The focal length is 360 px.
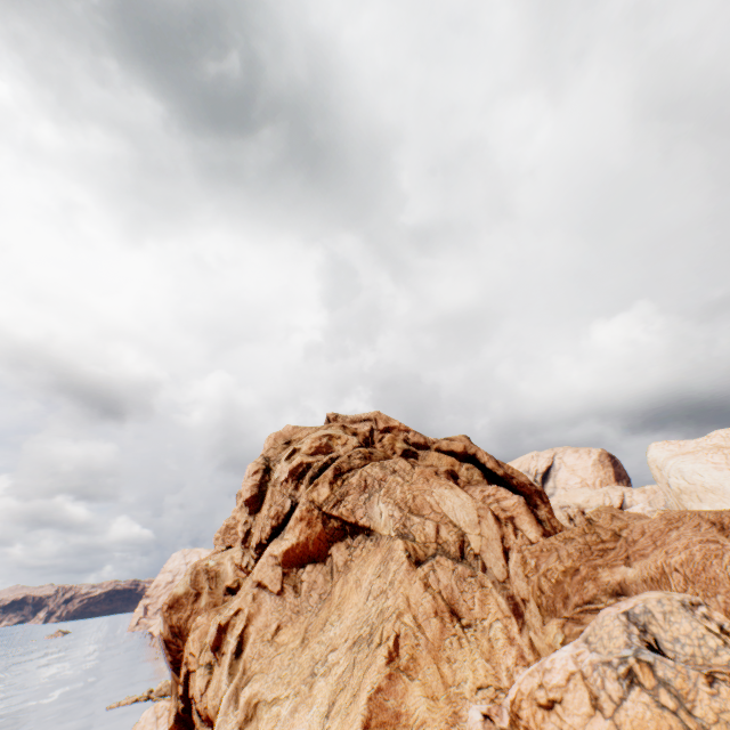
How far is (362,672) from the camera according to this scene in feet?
57.9

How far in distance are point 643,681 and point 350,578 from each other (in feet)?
48.3

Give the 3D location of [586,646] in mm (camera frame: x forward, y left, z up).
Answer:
(15883, -9654, -12235)

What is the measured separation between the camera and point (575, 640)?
1666 cm

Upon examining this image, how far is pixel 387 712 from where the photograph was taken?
16.4 meters

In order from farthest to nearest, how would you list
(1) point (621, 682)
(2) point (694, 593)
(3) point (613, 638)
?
(2) point (694, 593)
(3) point (613, 638)
(1) point (621, 682)

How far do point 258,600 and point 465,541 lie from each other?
13989 mm

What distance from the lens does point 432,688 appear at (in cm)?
1744

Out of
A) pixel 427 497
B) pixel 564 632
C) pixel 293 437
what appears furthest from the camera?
pixel 293 437

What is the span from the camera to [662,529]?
20312 millimetres

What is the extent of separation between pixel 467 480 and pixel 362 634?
57.0 feet

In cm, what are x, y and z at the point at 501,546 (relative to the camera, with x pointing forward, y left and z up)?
(2564, -958, -1278)

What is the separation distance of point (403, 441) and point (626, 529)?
18333mm

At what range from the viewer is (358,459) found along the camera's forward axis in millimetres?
30438

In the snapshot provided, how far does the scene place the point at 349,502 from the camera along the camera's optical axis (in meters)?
26.5

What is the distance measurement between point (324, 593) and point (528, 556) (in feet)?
46.2

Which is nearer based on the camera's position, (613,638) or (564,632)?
(613,638)

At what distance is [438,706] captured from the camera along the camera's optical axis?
16922 mm

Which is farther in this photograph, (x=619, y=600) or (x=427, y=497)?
(x=427, y=497)

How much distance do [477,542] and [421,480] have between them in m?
5.80

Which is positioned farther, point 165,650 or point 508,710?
point 165,650

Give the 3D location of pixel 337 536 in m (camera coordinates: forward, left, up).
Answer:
(25.34, 1.94, -11.92)

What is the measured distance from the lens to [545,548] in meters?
25.5
